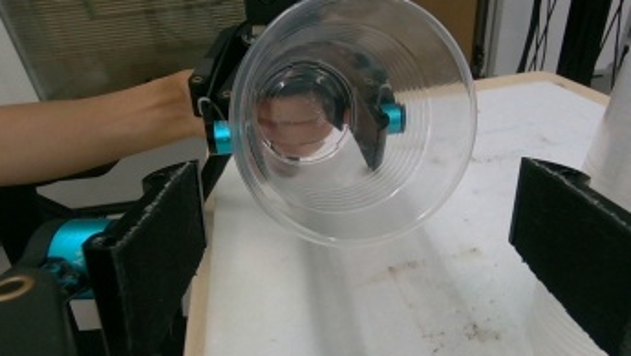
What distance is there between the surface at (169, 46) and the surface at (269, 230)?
2.168 meters
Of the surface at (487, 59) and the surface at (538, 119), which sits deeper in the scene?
the surface at (487, 59)
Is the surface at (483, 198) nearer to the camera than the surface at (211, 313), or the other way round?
the surface at (211, 313)
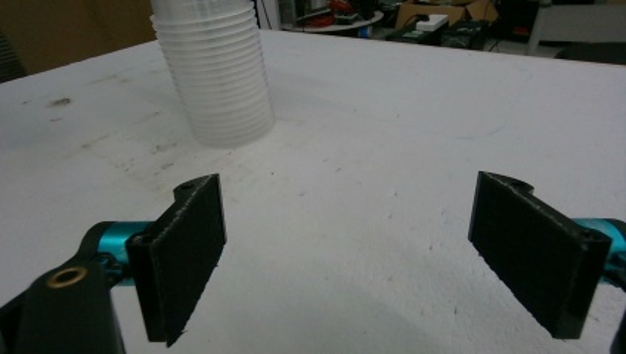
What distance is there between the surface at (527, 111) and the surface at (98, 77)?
0.510 meters
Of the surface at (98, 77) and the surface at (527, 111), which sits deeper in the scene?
the surface at (98, 77)
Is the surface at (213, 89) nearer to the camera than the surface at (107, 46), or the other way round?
the surface at (213, 89)
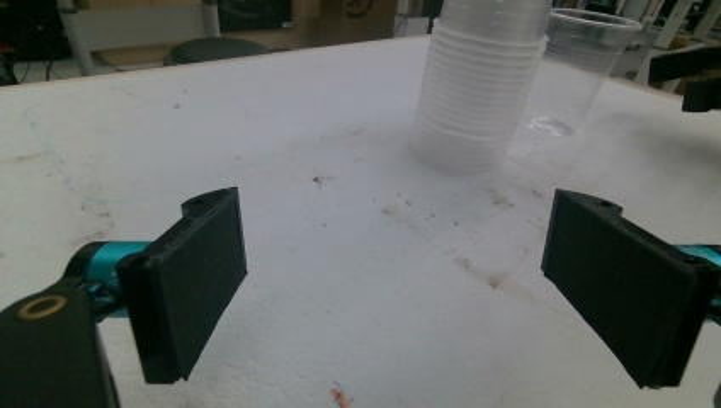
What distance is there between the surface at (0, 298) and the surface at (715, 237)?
0.373 meters
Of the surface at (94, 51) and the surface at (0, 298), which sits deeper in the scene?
the surface at (94, 51)
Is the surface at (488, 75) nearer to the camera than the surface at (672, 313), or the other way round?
the surface at (672, 313)
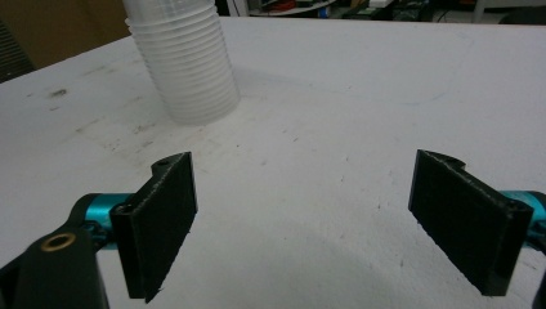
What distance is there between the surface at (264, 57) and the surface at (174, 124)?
0.155 meters
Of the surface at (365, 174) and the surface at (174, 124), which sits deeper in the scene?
the surface at (174, 124)
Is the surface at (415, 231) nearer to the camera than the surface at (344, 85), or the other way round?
the surface at (415, 231)
